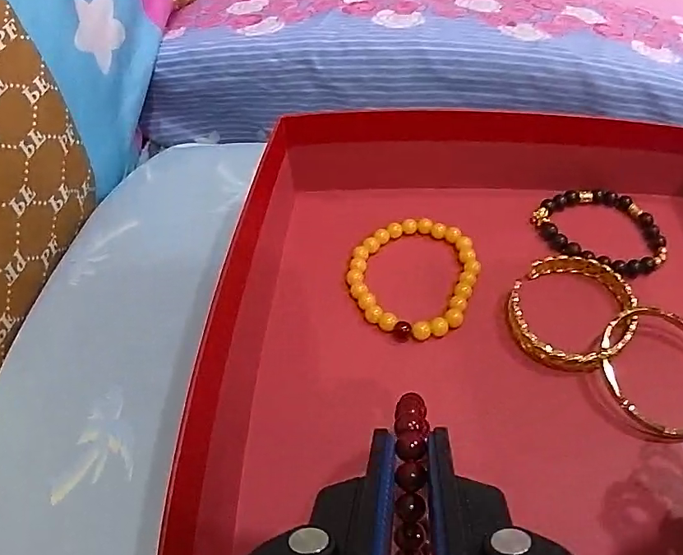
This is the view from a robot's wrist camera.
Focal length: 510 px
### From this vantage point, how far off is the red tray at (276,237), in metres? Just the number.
0.230

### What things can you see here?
I see a red box or tray holding beaded bracelets and gold-colored bangles, a gripper holding dark red beads, a pale blue surface, and patterned fabrics.

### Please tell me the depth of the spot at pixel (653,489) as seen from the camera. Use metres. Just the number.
0.144

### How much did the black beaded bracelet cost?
I can't tell its price from a photo.

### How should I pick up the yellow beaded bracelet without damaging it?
Grip it gently, without stretching it.

